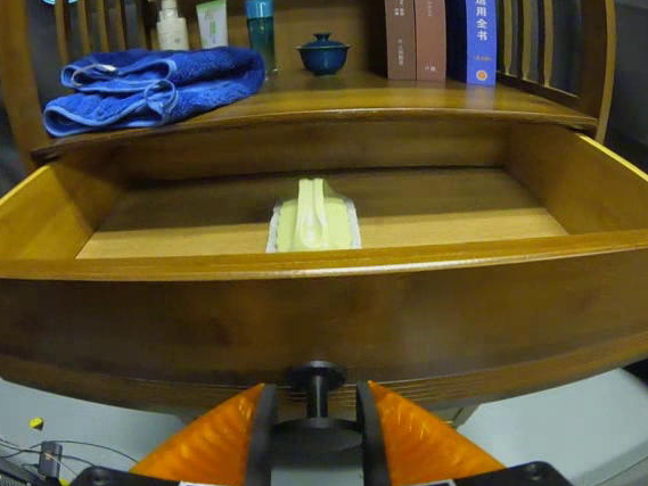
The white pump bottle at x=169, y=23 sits 41 centimeters from the camera.
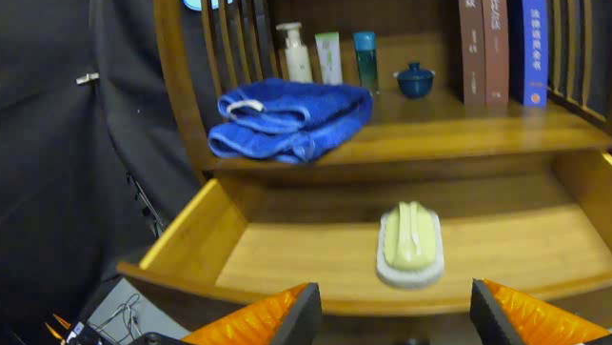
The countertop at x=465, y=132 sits 35 centimeters from the camera.
